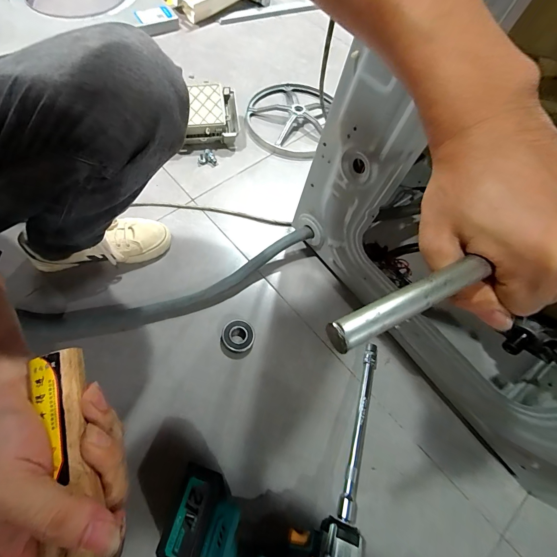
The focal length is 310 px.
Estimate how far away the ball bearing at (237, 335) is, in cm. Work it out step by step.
Opposite edges: (237, 320), (237, 355)
Physical span ~ 6.6 cm
Span in the image = 355 - 320 = 35 px
Depth = focal length * physical span / span in the image = 310 * 6.6 / 35 = 58.5 cm
